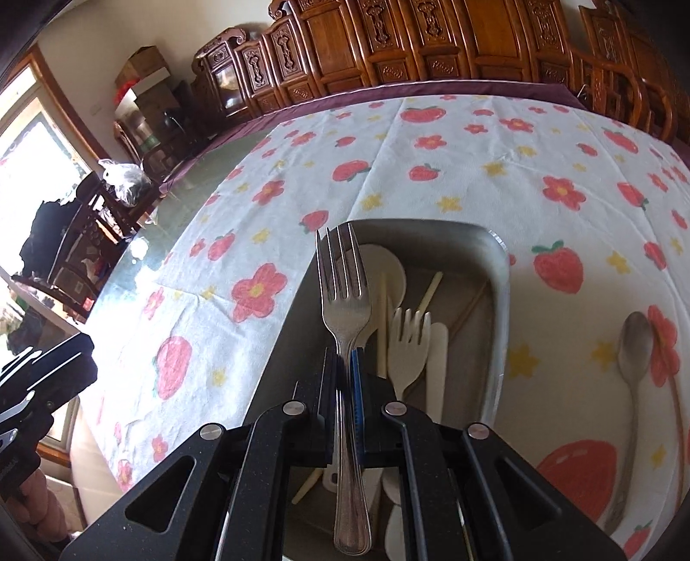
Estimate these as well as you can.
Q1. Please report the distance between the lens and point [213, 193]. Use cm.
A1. Roughly 45.8 centimeters.

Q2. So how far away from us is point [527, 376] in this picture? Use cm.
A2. Roughly 13.5 centimeters.

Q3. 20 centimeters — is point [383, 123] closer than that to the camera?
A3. no

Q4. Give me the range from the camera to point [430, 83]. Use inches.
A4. Close to 29.3 inches.

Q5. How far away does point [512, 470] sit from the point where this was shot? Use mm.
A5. 47 millimeters.

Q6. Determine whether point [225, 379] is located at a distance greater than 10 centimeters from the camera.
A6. yes

